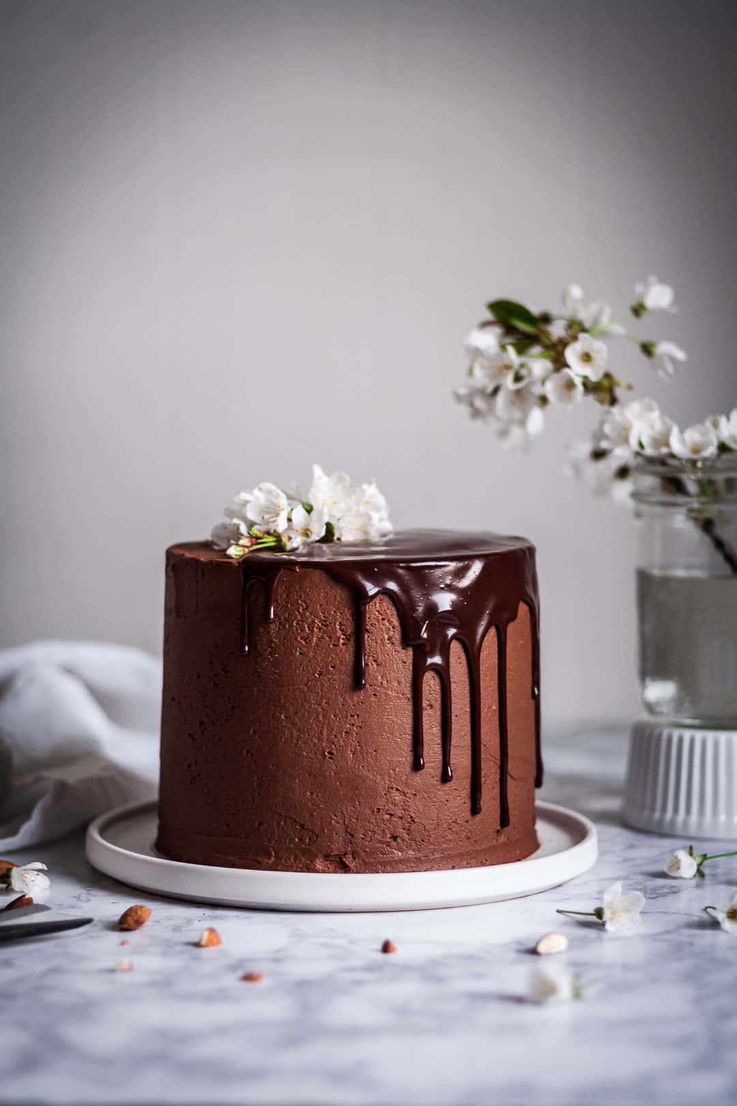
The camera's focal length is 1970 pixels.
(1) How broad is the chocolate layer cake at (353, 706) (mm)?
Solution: 160
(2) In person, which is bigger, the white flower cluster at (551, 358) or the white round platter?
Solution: white round platter
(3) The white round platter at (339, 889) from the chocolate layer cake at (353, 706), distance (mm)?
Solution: 77
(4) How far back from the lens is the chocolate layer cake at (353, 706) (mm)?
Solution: 832
